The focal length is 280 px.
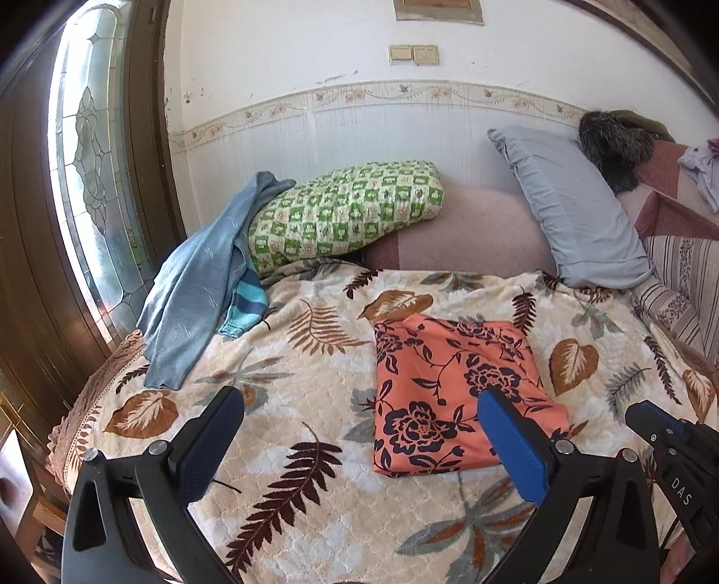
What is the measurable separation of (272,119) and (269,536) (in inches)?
46.72

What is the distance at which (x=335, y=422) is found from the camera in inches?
13.41

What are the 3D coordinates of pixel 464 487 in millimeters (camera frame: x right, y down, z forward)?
(117, 197, 241)

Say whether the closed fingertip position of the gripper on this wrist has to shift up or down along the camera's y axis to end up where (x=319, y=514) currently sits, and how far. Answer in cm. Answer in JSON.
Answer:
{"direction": "down", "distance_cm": 17.9}

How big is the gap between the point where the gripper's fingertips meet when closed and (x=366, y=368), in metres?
0.305

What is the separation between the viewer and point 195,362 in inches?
17.45

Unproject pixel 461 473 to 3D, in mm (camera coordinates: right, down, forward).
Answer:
(117, 187, 257)

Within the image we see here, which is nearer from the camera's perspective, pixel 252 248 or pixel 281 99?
pixel 252 248

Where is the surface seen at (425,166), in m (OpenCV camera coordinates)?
(0.195, -0.415, 0.713)

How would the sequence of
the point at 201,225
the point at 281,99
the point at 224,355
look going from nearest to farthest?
the point at 224,355
the point at 281,99
the point at 201,225

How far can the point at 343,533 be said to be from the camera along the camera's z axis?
0.208 meters

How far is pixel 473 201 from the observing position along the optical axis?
0.693 metres

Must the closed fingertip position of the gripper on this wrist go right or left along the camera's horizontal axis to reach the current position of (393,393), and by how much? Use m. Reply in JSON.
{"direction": "right", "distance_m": 0.042}

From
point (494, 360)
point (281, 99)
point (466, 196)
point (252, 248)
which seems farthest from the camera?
point (281, 99)

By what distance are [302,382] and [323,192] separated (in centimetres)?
49.7

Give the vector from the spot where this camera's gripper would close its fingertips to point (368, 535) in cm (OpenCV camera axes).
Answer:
(1.0, 19.0, 7.4)

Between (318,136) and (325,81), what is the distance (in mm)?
230

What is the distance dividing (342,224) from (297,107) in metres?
0.613

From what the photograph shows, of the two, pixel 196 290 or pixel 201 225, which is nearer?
pixel 196 290

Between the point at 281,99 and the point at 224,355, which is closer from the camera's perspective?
the point at 224,355

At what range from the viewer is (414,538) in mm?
197

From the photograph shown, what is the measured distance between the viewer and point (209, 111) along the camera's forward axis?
0.834 meters

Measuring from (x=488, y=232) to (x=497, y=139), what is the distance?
36.7 centimetres

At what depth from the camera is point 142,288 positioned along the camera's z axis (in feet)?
2.829

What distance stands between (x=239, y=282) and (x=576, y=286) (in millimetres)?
821

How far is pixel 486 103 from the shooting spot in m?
0.689

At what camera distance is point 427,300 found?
1.915ft
